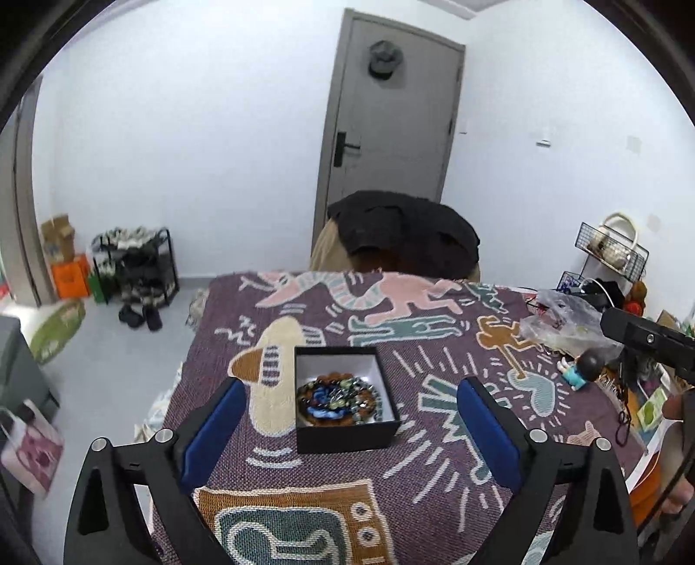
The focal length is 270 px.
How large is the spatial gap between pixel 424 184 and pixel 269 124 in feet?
3.683

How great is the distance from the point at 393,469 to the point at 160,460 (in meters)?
0.261

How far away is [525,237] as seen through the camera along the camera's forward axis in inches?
41.66

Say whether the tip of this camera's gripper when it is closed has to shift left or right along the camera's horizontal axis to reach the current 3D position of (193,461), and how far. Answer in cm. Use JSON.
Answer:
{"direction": "left", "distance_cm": 4.9}

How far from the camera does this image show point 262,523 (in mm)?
177

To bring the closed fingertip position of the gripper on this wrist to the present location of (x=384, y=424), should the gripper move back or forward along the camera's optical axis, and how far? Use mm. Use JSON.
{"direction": "forward", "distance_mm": 111}

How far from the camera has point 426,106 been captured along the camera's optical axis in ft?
4.567

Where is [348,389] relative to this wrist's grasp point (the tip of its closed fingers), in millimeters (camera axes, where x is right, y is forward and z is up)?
(-2, 172, -67)

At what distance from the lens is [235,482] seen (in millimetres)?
208

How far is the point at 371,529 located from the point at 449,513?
3.39 inches

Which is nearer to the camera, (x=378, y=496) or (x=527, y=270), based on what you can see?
(x=378, y=496)

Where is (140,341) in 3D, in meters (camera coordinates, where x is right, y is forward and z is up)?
(-1.251, 1.226, -0.236)

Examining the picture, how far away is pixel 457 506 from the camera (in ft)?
0.681

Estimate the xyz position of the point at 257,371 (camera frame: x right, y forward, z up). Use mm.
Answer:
(-128, 345, -95)

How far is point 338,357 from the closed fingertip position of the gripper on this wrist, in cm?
20.8

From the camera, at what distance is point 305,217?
5.566 ft

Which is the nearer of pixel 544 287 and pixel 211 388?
pixel 211 388

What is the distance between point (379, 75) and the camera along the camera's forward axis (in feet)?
4.015

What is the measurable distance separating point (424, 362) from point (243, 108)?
5.501 feet

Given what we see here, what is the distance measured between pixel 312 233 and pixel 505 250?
121.8cm

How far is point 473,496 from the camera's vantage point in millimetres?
218

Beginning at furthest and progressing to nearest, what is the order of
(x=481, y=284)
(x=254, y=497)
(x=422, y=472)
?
(x=481, y=284) → (x=422, y=472) → (x=254, y=497)

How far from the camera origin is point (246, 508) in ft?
0.604

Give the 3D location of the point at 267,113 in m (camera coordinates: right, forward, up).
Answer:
(-0.494, 1.260, 1.138)

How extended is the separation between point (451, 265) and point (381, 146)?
118.8 centimetres

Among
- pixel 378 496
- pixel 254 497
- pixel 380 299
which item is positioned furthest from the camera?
pixel 380 299

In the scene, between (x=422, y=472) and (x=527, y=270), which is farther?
(x=527, y=270)
